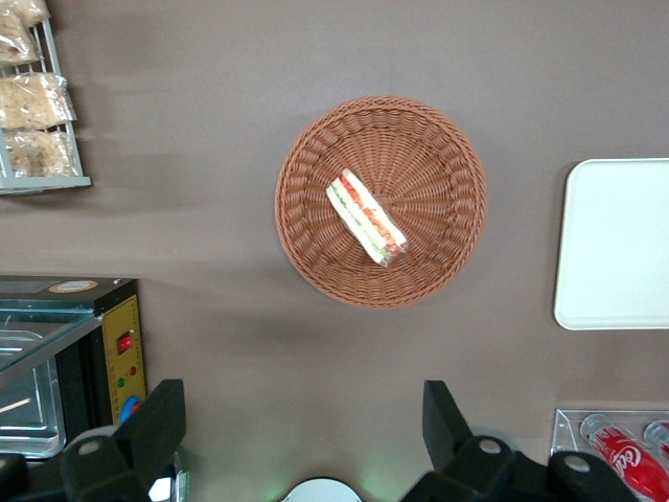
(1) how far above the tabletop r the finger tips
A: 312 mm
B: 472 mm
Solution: B
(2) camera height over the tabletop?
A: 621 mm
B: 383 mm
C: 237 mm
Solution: A
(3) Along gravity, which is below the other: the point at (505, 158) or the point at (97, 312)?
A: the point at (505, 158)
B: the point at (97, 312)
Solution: A
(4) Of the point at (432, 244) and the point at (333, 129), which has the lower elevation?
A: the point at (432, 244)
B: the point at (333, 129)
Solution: A
